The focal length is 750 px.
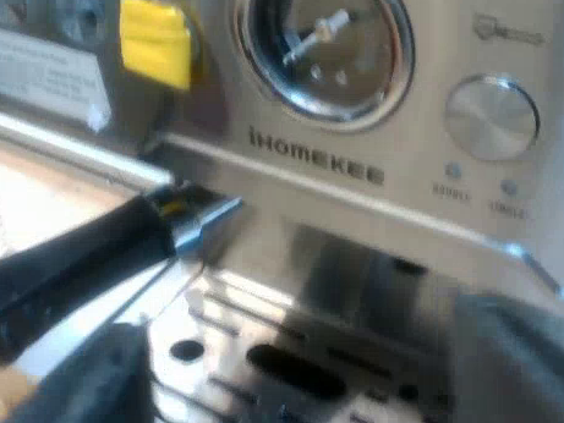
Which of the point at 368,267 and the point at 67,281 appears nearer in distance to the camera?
the point at 67,281

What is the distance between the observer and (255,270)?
1.384ft

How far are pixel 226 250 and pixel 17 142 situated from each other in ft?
0.988

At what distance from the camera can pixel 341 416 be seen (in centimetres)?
35.6

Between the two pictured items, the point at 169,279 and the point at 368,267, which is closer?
the point at 368,267

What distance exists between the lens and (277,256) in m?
0.404

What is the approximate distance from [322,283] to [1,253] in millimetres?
219

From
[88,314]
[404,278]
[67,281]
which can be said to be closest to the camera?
[67,281]

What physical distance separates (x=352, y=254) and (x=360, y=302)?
0.101 ft

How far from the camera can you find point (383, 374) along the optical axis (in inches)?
14.71

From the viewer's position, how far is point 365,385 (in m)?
0.370

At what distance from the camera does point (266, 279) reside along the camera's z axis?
421 millimetres

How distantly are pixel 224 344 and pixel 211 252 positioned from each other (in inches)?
2.43

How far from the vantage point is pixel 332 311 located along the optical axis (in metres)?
0.405

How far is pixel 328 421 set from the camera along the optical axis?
1.163 ft

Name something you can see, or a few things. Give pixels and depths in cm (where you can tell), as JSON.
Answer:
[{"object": "slotted drip tray", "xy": [294, 419], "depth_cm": 35.6}, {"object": "espresso machine", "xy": [318, 169]}, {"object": "pressure gauge", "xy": [321, 32]}, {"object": "yellow tag", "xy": [155, 37]}]

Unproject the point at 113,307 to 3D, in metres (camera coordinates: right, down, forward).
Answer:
(-0.096, 0.055, 0.428)

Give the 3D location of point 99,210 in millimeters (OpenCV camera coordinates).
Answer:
(-141, 0, 580)
